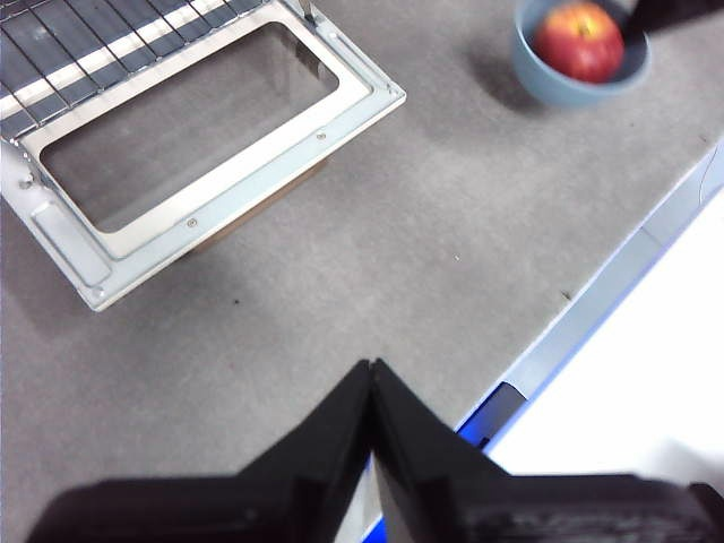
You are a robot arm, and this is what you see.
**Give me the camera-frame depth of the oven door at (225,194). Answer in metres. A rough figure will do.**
0.37 metres.

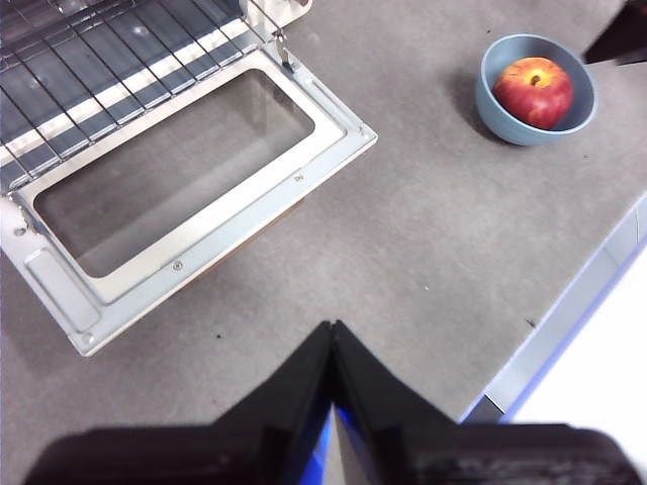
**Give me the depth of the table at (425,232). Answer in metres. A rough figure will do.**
0.43 metres.

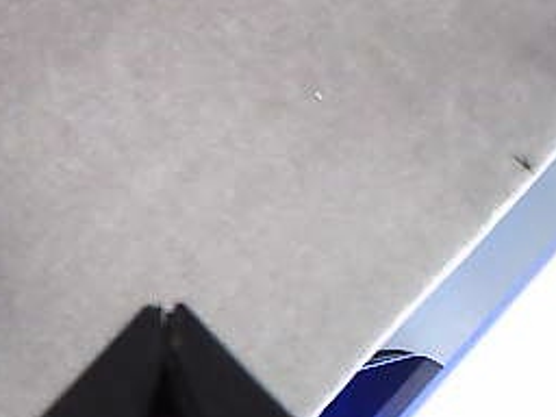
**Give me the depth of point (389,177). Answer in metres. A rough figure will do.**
0.45 metres.

